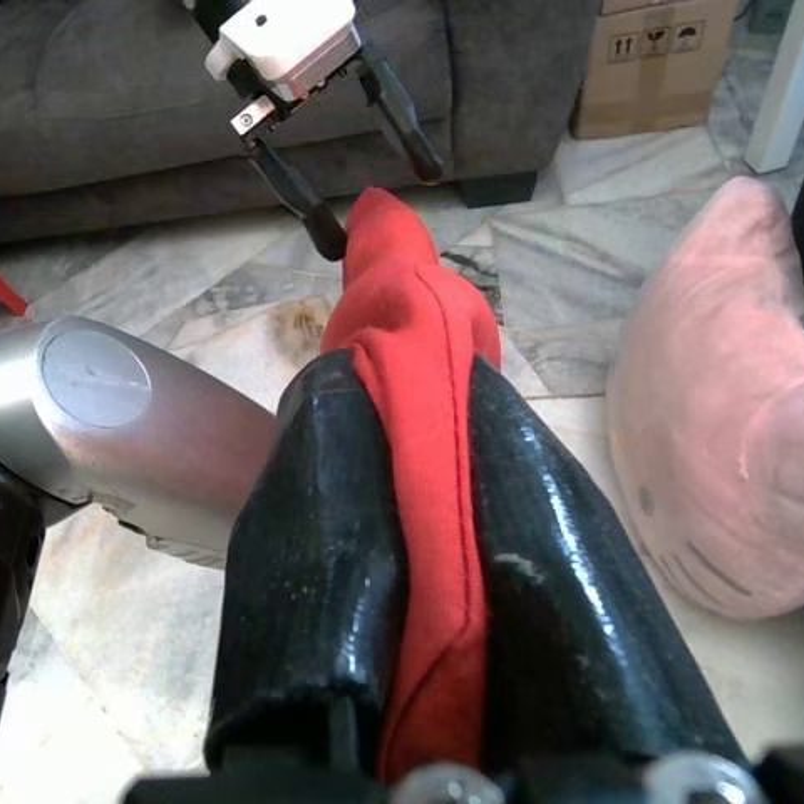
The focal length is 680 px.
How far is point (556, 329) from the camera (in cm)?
104.2
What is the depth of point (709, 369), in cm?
63.8
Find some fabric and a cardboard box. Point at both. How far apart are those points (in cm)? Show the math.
Fabric: pixel (727, 402), depth ≈ 60.9 cm
Cardboard box: pixel (657, 62), depth ≈ 116.0 cm
Gap across the image ≈ 61.6 cm
Depth gap = 116.0 - 60.9 = 55.1 cm
Straight-line distance = √(gap across the image² + depth gap²) = √(61.6² + 55.1²) = 82.6 cm
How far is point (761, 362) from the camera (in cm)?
59.8
